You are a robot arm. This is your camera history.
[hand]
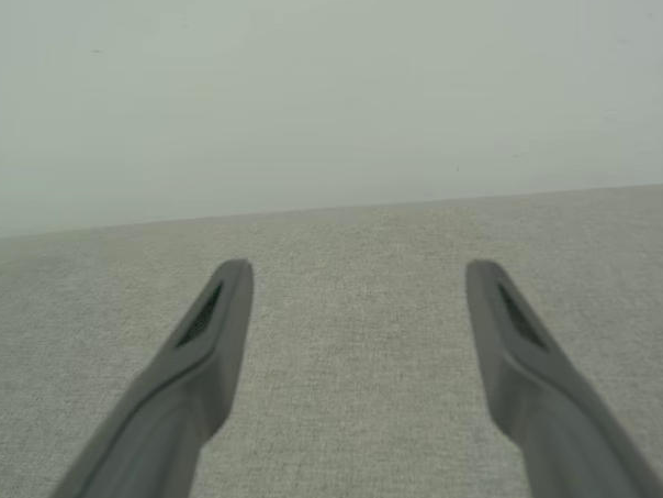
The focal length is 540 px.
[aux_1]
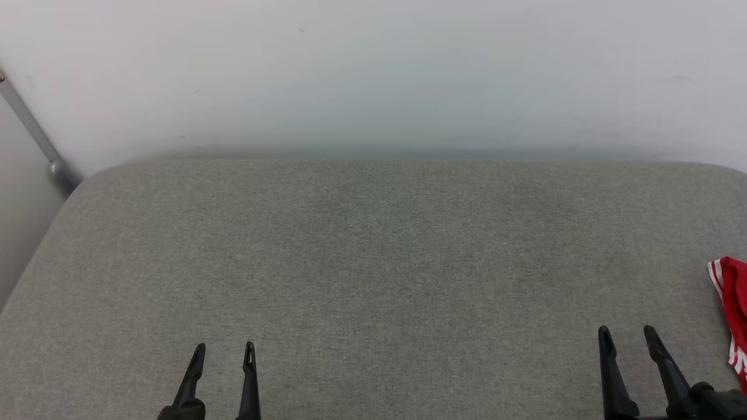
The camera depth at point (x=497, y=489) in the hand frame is 8.6 inches.
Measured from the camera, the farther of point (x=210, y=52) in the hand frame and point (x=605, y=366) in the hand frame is point (x=210, y=52) in the hand frame.
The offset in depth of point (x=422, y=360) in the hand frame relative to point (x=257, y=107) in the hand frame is -14.4 inches.
